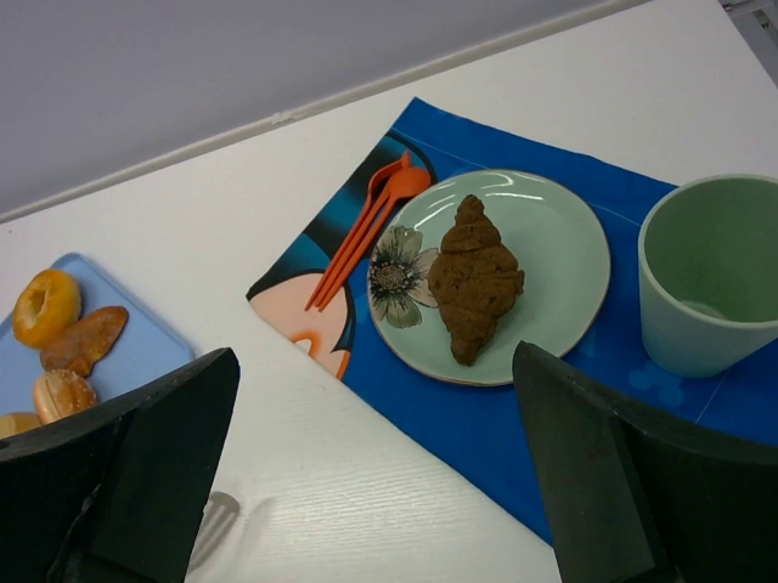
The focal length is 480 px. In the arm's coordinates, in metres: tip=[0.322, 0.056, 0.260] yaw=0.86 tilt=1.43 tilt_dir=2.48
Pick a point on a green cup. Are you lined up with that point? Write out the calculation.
Green cup: at (709, 237)
Where the gripper would land if it went straight down: (497, 481)
Gap right in the image ≈ 0.153 m
Gap up in the image ≈ 0.113 m
Image right, in the arm's axes = (cos(yaw), sin(yaw)) = (cos(0.86), sin(0.86)) = (0.652, 0.758)
Image up, in the arm's axes = (-sin(yaw), cos(yaw)) = (-0.758, 0.652)
Move = gap right × image right + gap up × image up = 0.153 × (0.652, 0.758) + 0.113 × (-0.758, 0.652) = (0.014, 0.190) m
Target = tip + move = (0.322, 0.056) + (0.014, 0.190) = (0.336, 0.246) m
Length of the move = √(0.014² + 0.190²) = 0.191 m
Lined up (within 0.02 m)? 0.191 ≥ 0.02, so no
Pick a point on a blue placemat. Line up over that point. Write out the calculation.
Blue placemat: at (468, 425)
Where the gripper would land if it went straight down: (497, 481)
Gap right in the image ≈ -0.017 m
Gap up in the image ≈ 0.041 m
Image right, in the arm's axes = (cos(yaw), sin(yaw)) = (cos(0.86), sin(0.86)) = (0.652, 0.758)
Image up, in the arm's axes = (-sin(yaw), cos(yaw)) = (-0.758, 0.652)
Move = gap right × image right + gap up × image up = -0.017 × (0.652, 0.758) + 0.041 × (-0.758, 0.652) = (-0.042, 0.014) m
Target = tip + move = (0.322, 0.056) + (-0.042, 0.014) = (0.280, 0.070) m
Length of the move = √((-0.042)² + 0.014²) = 0.044 m
Lined up before moving (within 0.02 m)? 0.044 ≥ 0.02, so no
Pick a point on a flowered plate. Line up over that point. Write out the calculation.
Flowered plate: at (552, 231)
Where the gripper would land if it went straight down: (497, 481)
Gap right in the image ≈ 0.072 m
Gap up in the image ≈ 0.188 m
Image right, in the arm's axes = (cos(yaw), sin(yaw)) = (cos(0.86), sin(0.86)) = (0.652, 0.758)
Image up, in the arm's axes = (-sin(yaw), cos(yaw)) = (-0.758, 0.652)
Move = gap right × image right + gap up × image up = 0.072 × (0.652, 0.758) + 0.188 × (-0.758, 0.652) = (-0.096, 0.177) m
Target = tip + move = (0.322, 0.056) + (-0.096, 0.177) = (0.226, 0.233) m
Length of the move = √((-0.096)² + 0.177²) = 0.201 m
Lined up before moving (within 0.02 m)? 0.201 ≥ 0.02, so no
